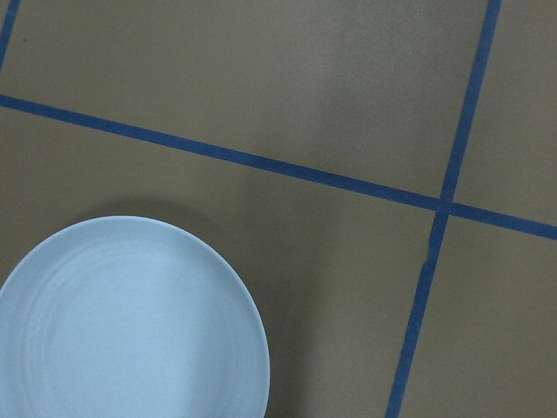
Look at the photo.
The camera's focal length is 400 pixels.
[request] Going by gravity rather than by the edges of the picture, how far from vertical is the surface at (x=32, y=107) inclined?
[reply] 90 deg
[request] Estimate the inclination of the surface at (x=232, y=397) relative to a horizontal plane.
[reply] 18 deg
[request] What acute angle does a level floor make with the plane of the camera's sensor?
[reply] 6 deg
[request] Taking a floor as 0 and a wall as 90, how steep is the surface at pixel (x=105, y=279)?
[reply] 10 deg
